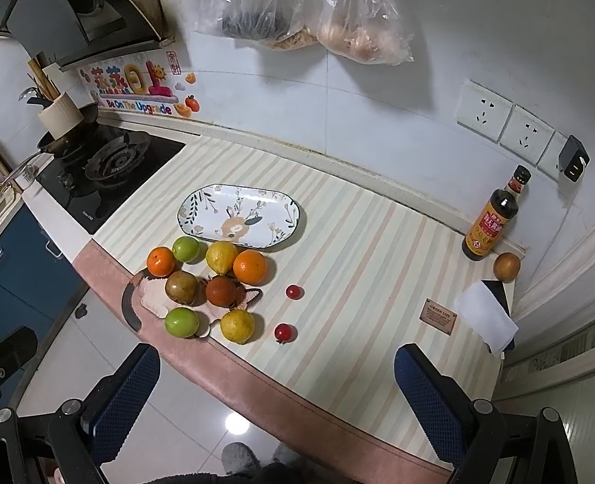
Determine whether the white folded paper seen at x=485, y=316 is located at a distance greater than 0.9m from the camera. Yes or no?
Answer:
no
Order the dark sauce bottle seen at x=493, y=220 and the bench seen at x=371, y=247 by distance to the camera: which is closest?
Answer:
the dark sauce bottle
What distance is the spot at x=183, y=401 from the camera at?
Answer:
1.050m
Find the depth of the small brown round fruit seen at x=506, y=266.
Answer:
0.490m
From where this photo was taken, how far away is the spot at x=131, y=283?
Answer:
0.536m
What is the distance between the camera and the spot at x=505, y=258?
Answer:
0.497m
Is the spot at x=418, y=172 less than 1m from the camera? Yes or no?
Answer:
yes
From the camera, how far is the spot at x=346, y=215?
Answer:
0.625m
